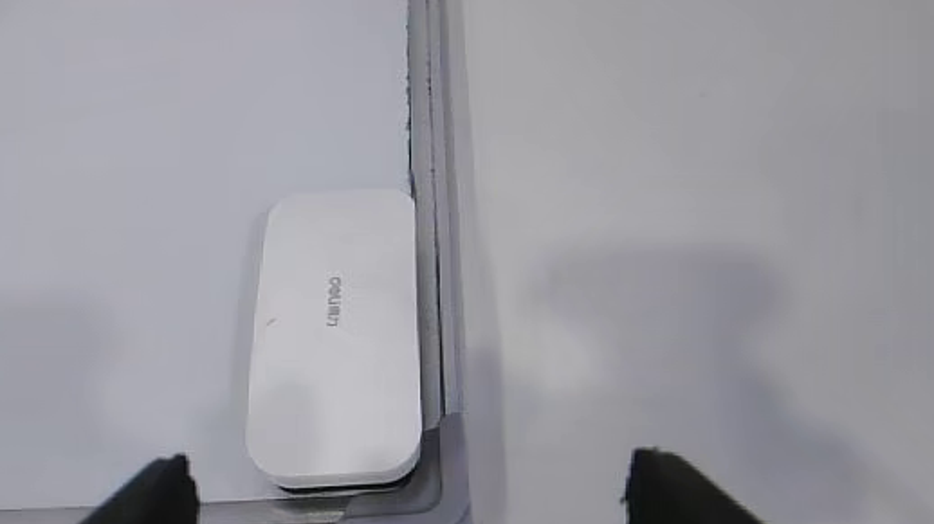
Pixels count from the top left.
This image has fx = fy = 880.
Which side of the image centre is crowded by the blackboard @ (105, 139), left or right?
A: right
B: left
B
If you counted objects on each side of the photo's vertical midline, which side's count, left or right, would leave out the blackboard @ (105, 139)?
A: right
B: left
A
